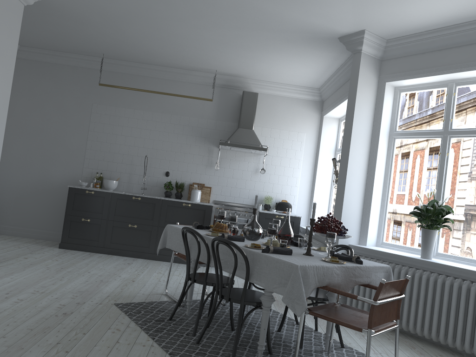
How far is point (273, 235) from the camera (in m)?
3.379
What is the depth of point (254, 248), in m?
3.364
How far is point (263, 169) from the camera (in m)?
7.420
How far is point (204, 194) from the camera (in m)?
7.360
